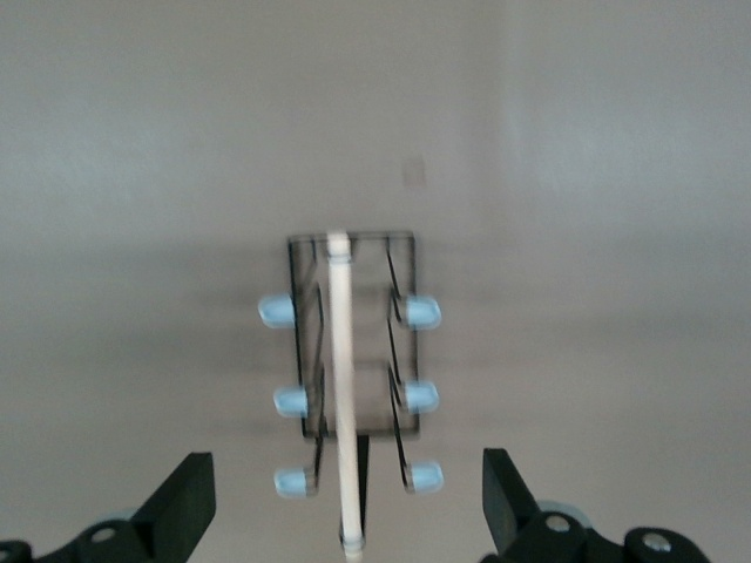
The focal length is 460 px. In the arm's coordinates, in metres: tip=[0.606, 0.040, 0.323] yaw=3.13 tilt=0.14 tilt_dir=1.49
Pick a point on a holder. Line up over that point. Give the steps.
Holder: pixel (349, 364)
Going straight down, the gripper lands at: (372, 277)
Gap right in the image ≈ -0.013 m
Gap up in the image ≈ -0.025 m
Image right, in the arm's axes = (cos(yaw), sin(yaw)) = (cos(3.13), sin(3.13)) = (-1.000, 0.012)
Image up, in the arm's axes = (-sin(yaw), cos(yaw)) = (-0.012, -1.000)
Move = gap right × image right + gap up × image up = -0.013 × (-1.000, 0.012) + (-0.025) × (-0.012, -1.000) = (0.013, 0.025) m
Target = tip + move = (0.606, 0.040) + (0.013, 0.025) = (0.619, 0.065) m
Distance to move = √(0.013² + 0.025²) = 0.028 m
Already lined up (within 0.02 m)? 0.028 ≥ 0.02, so no
